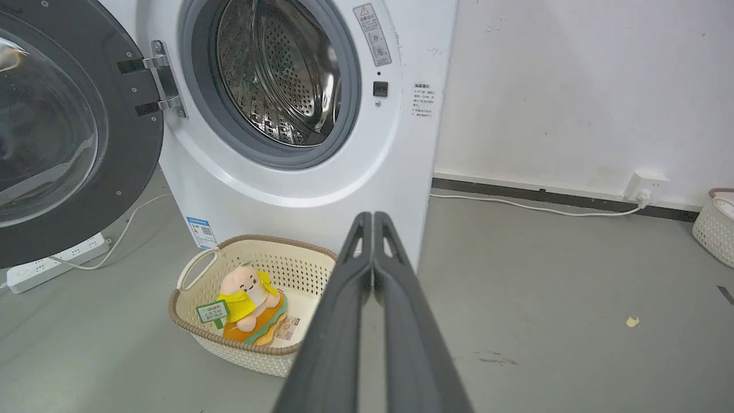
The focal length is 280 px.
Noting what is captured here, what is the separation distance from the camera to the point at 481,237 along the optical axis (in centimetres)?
86.3

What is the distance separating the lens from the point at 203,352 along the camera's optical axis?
0.570 metres

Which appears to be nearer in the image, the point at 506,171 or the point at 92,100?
the point at 92,100

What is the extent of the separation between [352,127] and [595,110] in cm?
78.1

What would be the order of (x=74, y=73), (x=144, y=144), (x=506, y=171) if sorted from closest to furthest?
1. (x=74, y=73)
2. (x=144, y=144)
3. (x=506, y=171)

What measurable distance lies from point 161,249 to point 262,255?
40.6 centimetres

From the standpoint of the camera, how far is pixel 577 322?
0.621 metres

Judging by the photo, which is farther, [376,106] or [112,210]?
[112,210]

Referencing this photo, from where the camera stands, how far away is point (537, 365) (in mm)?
546

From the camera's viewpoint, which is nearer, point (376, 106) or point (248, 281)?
point (376, 106)

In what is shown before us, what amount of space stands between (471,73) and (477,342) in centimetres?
73.3

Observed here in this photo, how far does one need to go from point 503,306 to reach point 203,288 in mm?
672

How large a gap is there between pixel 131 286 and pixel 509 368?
920 mm

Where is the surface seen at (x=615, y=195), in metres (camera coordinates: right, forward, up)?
(0.839, 0.910, 0.025)

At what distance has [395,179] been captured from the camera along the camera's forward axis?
19.23 inches

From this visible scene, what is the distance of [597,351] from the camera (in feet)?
1.848

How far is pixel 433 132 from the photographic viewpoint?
1.395 ft

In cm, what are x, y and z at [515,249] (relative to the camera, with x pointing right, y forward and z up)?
(44.0, 81.4, -13.7)

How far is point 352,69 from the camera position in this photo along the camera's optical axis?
16.74 inches

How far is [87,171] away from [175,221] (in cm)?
52.1

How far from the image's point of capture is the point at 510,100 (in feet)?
2.770

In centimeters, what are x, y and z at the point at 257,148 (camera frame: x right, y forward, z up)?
(-22.1, 57.5, 11.2)

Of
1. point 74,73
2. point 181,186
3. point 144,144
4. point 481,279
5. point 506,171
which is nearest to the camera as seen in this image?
point 74,73
